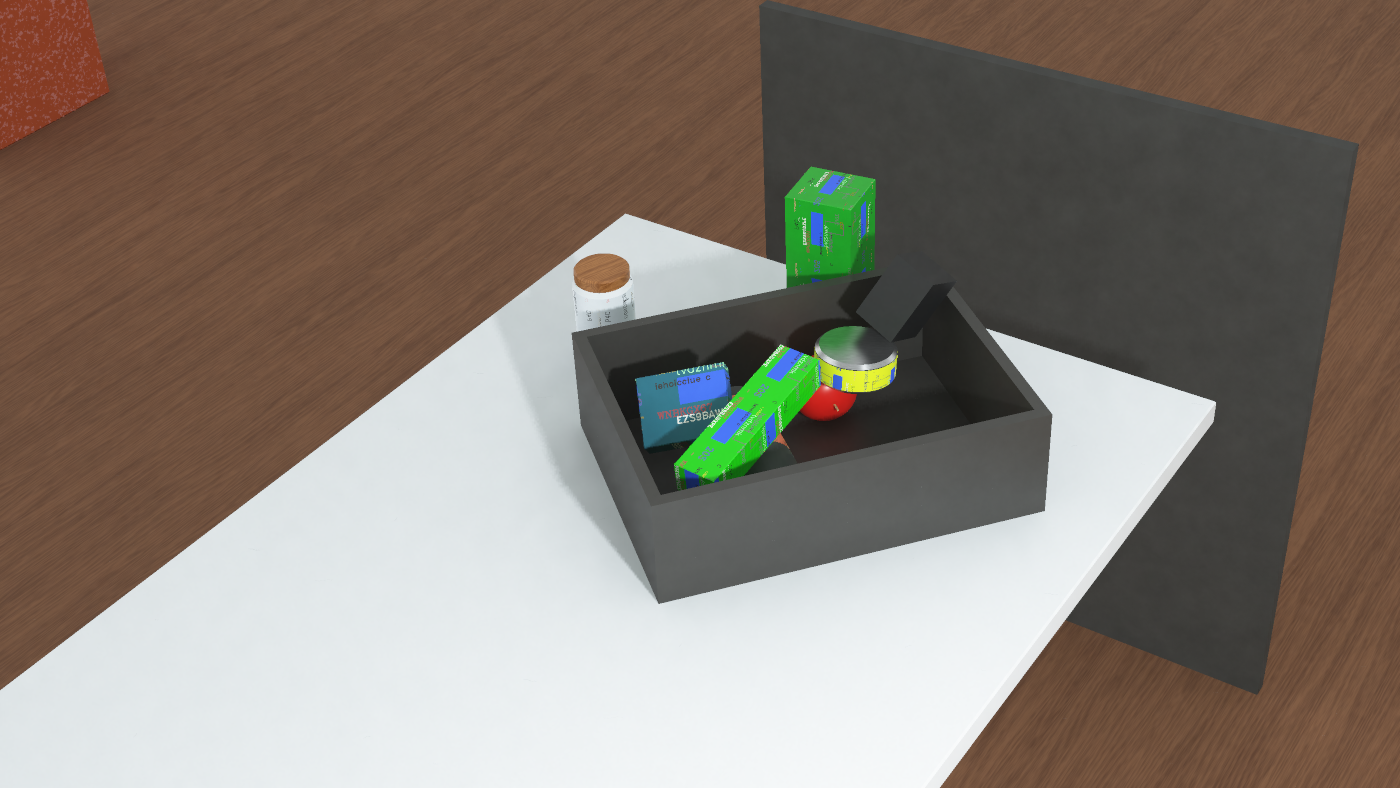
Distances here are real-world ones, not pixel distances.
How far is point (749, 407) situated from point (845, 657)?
0.269m

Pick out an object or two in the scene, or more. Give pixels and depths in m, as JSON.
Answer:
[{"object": "box", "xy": [681, 405], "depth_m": 1.924}]

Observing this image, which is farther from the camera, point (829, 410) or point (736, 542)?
point (829, 410)

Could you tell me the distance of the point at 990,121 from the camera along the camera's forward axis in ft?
8.004

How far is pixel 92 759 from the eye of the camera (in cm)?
169.9

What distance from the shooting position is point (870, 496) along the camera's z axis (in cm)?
183.3

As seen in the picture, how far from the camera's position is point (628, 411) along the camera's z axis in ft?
6.743

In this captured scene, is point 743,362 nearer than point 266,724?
No

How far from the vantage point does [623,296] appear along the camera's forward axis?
209.1 centimetres

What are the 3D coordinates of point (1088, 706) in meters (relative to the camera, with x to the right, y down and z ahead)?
(0.540, 0.435, 2.680)

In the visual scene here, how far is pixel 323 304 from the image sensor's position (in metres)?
3.597

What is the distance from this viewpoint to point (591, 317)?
6.885 ft

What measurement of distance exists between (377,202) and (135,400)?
2.415 ft

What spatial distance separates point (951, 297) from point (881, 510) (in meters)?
0.284

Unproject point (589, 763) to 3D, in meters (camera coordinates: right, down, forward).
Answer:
(-0.096, 0.320, 1.669)

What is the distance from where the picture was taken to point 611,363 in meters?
2.013

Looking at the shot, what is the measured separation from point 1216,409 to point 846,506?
83.1 cm

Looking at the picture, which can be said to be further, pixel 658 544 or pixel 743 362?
pixel 743 362
